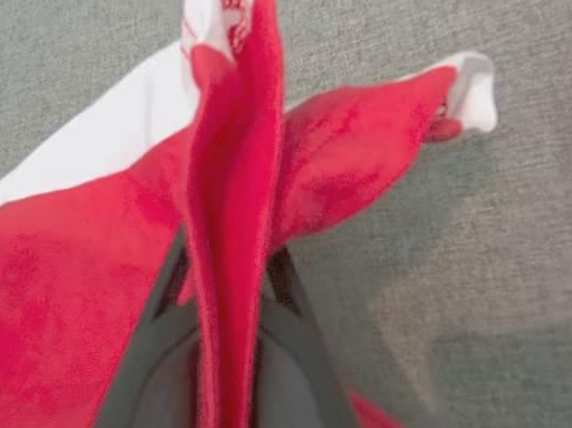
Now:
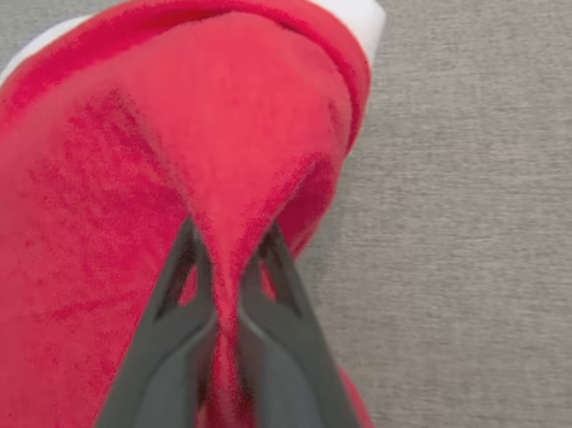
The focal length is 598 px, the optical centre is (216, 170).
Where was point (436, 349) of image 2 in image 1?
[381, 273]
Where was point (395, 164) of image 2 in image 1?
[324, 72]
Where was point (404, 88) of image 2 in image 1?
out of view
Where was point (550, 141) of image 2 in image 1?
out of view
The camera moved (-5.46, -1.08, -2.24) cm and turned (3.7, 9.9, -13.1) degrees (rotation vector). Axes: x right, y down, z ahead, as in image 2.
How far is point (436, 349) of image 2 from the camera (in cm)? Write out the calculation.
In image 1: (381, 273)
Lens distortion: small
Corrected for the turn = (381, 273) rotated by (-3.7, -9.9, 13.1) degrees = (245, 332)
Shift in x = 245 - 436 = -191 px
Pixels from centre = 245 - 216 = 29 px
Depth = (focal length * move right - pixels from centre * move ahead) / shift = (598 * (-5.46) - 29 * (-2.24)) / (-191) = (-3265.08 - (-64.96)) / (-191) = -3200.12 / (-191) = 16.8 cm
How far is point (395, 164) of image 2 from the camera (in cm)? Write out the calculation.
In image 1: (324, 72)
Lens distortion: small
Corrected for the turn = (324, 72) rotated by (-3.7, -9.9, 13.1) degrees = (234, 127)
Shift in x = 234 - 395 = -161 px
Pixels from centre = 234 - 216 = 18 px
Depth = (focal length * move right - pixels from centre * move ahead) / shift = (598 * (-5.46) - 18 * (-2.24)) / (-161) = (-3265.08 - (-40.32)) / (-161) = -3224.76 / (-161) = 20.0 cm
